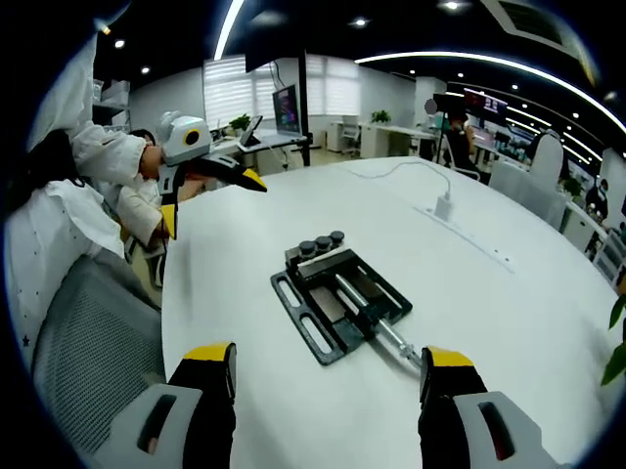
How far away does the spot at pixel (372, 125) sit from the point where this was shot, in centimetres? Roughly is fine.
336 cm.
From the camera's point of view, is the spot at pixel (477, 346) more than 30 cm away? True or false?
False.
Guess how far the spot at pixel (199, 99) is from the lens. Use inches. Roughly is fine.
106 in.
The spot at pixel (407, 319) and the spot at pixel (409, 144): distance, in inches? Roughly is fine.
182 in.
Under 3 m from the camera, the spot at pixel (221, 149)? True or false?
True.
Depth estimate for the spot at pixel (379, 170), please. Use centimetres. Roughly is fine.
73 cm.
